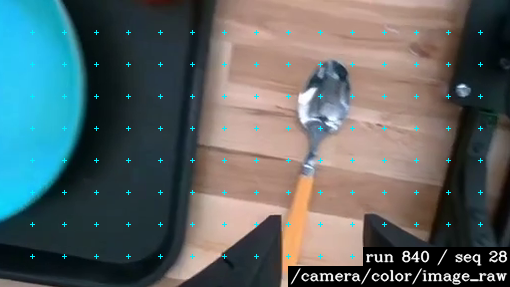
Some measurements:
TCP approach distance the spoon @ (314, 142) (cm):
17.5
